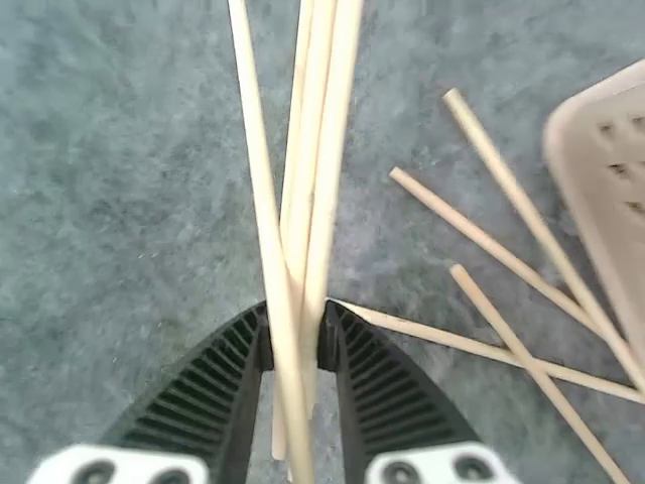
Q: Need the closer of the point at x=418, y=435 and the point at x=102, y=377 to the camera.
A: the point at x=418, y=435
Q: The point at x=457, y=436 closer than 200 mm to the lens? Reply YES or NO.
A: YES
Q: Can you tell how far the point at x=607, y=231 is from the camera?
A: 192 mm
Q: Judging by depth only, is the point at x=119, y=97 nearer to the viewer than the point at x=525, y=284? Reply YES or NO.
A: YES
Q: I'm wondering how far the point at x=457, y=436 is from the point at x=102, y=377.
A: 163 mm
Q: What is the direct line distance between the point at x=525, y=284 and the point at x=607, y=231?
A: 40 mm
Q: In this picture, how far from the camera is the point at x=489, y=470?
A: 75 mm
